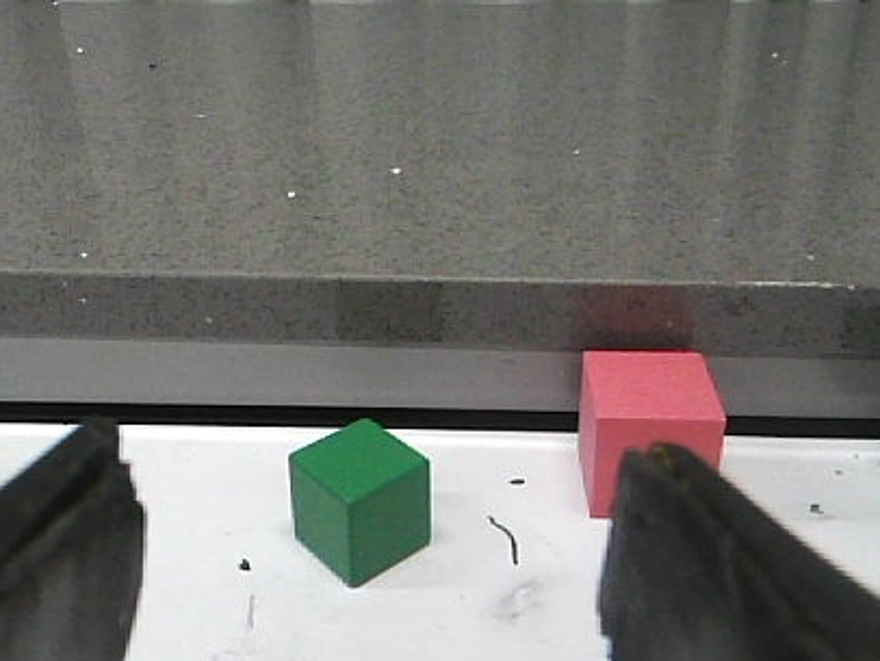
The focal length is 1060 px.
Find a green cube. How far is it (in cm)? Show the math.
Pixel: (358, 484)
Edge pixels: (330, 434), (394, 562)
Span in pixels = sqrt((394 - 330)^2 + (562 - 434)^2) = 143 px
True span: about 6.6 cm
Distance from the camera = focal length * true span / span in pixels = 1060 * 6.6 / 143 = 48.9 cm
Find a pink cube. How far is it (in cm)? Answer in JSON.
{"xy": [642, 397], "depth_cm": 51.1}
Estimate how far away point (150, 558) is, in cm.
50.5
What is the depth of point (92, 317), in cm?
57.8
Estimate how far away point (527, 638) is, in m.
0.46
